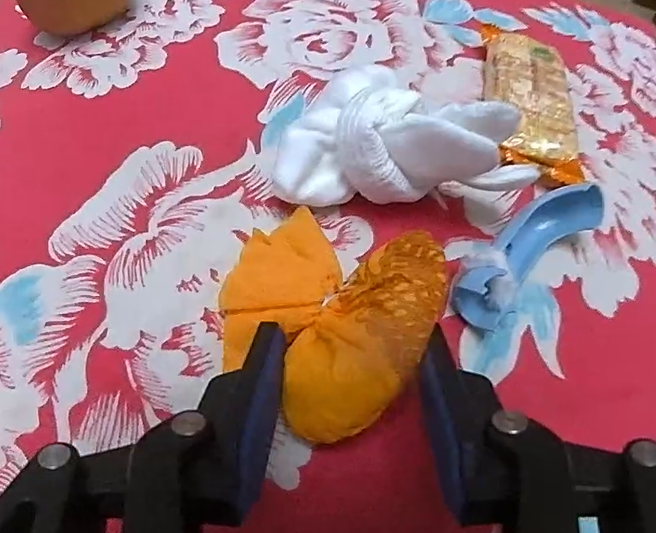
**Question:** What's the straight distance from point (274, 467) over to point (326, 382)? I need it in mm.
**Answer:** About 33 mm

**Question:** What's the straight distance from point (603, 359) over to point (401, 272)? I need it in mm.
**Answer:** About 92 mm

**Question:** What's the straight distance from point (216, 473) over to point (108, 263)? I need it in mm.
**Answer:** About 98 mm

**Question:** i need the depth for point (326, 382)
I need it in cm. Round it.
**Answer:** About 11 cm

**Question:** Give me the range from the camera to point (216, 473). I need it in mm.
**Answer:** About 74 mm

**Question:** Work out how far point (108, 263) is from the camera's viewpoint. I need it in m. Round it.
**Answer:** About 0.15 m

